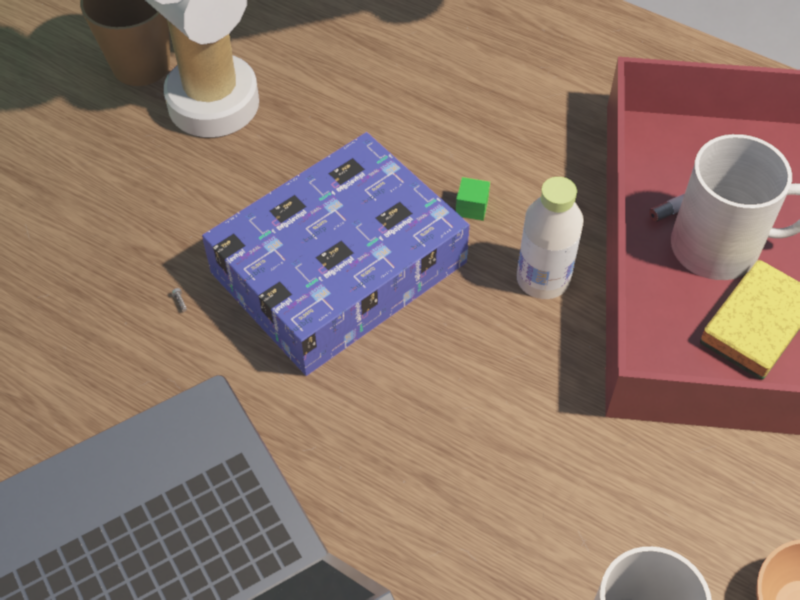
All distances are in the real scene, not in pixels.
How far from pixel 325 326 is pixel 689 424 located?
0.337 meters

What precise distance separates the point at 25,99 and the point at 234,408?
0.467 meters

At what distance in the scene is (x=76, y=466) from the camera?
3.219ft

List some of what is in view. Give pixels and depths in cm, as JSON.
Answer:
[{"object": "battery", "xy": [666, 208], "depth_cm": 113.1}, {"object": "sponge", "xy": [756, 320], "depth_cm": 104.4}]

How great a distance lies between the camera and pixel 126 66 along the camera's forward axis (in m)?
1.217

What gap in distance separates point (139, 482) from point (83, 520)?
55 mm

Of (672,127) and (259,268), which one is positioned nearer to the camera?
(259,268)

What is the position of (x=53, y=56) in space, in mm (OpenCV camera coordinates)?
(-389, -273, 1274)

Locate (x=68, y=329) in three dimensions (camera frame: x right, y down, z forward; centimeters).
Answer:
(-31.3, 2.8, 107.3)

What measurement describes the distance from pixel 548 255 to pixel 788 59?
5.583 ft

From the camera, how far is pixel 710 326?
1041 mm

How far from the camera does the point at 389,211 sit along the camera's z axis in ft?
3.516

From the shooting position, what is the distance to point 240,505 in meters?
0.960

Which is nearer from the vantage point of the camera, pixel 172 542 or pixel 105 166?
pixel 172 542

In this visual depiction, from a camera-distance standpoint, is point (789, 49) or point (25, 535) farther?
point (789, 49)

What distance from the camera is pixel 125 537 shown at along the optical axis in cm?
94.4

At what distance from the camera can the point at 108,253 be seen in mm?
1122

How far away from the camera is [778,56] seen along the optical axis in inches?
98.44
